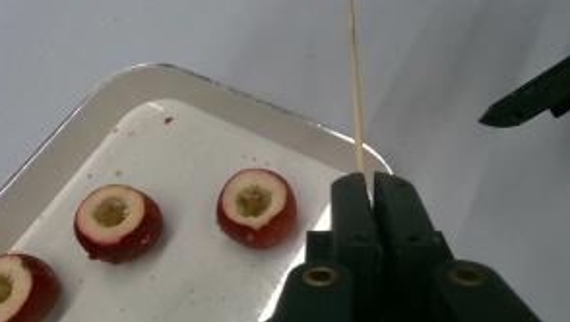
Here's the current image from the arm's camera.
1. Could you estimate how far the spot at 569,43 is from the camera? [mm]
203
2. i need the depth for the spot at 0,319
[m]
0.154
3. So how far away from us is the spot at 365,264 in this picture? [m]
0.074
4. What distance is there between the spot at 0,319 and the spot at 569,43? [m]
0.274
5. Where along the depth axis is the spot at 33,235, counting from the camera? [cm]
18.9
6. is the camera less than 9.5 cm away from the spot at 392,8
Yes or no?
No.
